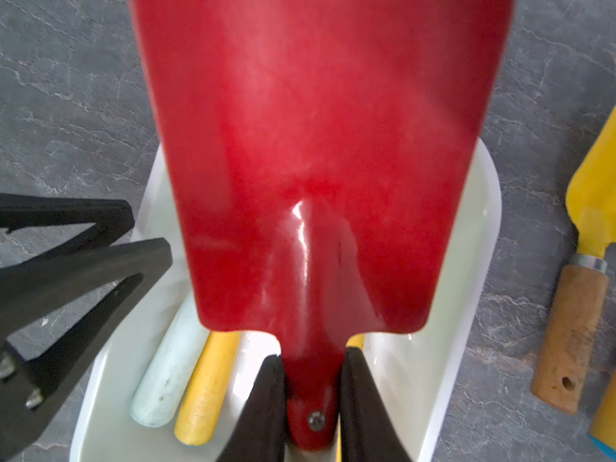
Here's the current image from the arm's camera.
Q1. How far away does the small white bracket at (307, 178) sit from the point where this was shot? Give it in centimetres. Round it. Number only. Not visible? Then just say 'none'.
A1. none

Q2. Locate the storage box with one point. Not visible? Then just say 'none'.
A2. (480, 249)

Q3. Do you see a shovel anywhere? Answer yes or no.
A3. Yes

